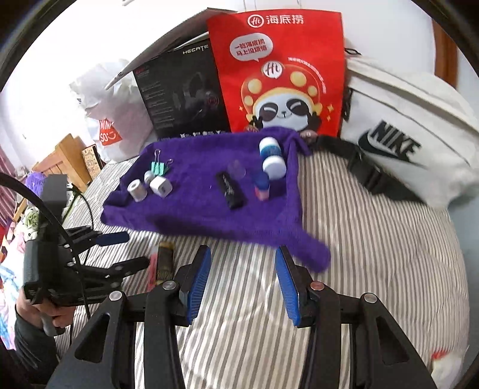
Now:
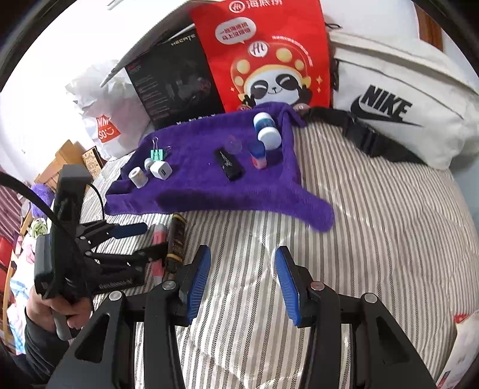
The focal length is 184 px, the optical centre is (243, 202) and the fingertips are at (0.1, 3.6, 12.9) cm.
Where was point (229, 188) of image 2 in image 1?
[229, 217]
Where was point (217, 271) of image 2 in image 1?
[213, 302]
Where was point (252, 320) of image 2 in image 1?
[244, 350]
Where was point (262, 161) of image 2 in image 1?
[265, 193]
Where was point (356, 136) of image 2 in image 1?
[361, 174]
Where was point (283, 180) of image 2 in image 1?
[284, 217]
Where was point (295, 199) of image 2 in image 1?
[295, 241]
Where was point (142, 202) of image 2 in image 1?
[140, 219]
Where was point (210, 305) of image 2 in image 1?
[204, 332]
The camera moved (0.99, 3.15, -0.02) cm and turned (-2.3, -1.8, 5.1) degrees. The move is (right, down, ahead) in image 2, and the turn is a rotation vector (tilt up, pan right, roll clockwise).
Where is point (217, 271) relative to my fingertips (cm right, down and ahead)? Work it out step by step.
Same point in image 1: (213, 302)
Lens distortion: too large to triangulate
Depth by eye ≈ 18.9 cm
Right of the camera ≈ -2.8 cm
Down from the camera ≈ 7.5 cm
From the fingertips = (right, down, depth) - fingertips = (-2.8, 7.5, 18.9) - (0.1, 3.6, 12.9) = (-2.9, 3.9, 6.0) cm
Between the fingers? no
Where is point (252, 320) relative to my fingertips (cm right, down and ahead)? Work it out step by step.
Same point in image 1: (244, 350)
Lens distortion: too large to triangulate
Depth by eye ≈ 14.8 cm
Right of the camera ≈ 0.8 cm
Down from the camera ≈ 11.2 cm
From the fingertips = (right, down, depth) - fingertips = (0.8, 11.2, 14.8) - (0.1, 3.6, 12.9) = (0.7, 7.6, 1.9) cm
Between the fingers? no
